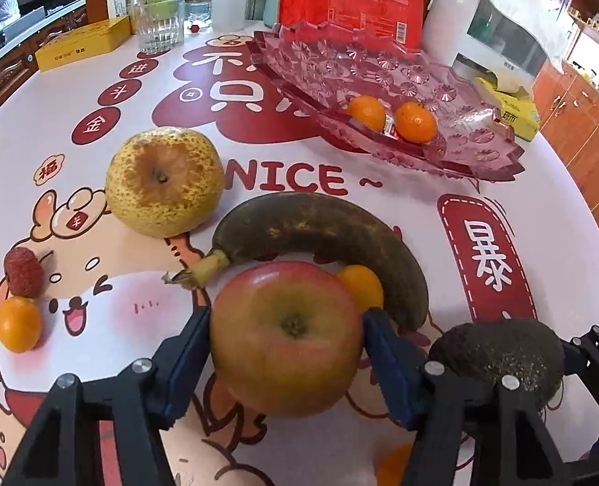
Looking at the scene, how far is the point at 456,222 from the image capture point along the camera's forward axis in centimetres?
21.6

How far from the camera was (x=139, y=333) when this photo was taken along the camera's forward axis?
129 millimetres

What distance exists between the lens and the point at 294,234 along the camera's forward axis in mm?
153

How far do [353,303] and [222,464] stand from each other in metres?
0.10

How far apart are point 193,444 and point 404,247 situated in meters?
0.16

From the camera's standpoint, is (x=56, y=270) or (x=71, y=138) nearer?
(x=56, y=270)

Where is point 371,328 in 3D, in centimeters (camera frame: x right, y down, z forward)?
(2.8, 3.3, 10.3)

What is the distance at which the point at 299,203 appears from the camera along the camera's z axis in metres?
0.16

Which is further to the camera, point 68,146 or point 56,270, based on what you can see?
point 68,146

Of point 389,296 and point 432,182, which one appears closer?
point 389,296

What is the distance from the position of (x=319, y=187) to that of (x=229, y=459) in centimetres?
18.6

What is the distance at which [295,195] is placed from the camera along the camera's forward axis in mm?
159

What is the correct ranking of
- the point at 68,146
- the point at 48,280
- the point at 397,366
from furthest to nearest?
the point at 68,146, the point at 48,280, the point at 397,366

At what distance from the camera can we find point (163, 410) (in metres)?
0.06

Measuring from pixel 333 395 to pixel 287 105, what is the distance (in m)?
0.26

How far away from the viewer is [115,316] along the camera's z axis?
13.0 centimetres

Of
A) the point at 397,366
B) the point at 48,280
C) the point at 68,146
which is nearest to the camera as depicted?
the point at 397,366

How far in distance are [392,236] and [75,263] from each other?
0.663 ft

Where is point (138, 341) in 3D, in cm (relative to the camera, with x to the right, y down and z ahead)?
(-8.7, 5.4, 12.7)

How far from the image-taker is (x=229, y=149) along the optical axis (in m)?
0.21

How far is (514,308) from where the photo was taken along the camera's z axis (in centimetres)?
18.3

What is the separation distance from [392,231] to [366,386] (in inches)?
3.56

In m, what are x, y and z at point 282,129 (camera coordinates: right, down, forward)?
(-0.014, -0.102, 0.235)
